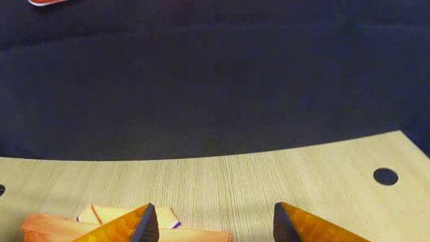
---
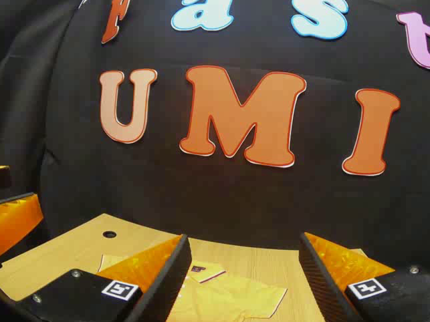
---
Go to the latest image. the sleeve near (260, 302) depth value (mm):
432
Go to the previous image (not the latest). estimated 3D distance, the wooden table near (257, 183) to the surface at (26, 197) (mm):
468
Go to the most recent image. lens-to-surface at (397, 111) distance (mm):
475
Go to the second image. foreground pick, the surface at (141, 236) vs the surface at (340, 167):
surface at (340, 167)
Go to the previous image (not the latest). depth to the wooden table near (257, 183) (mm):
458
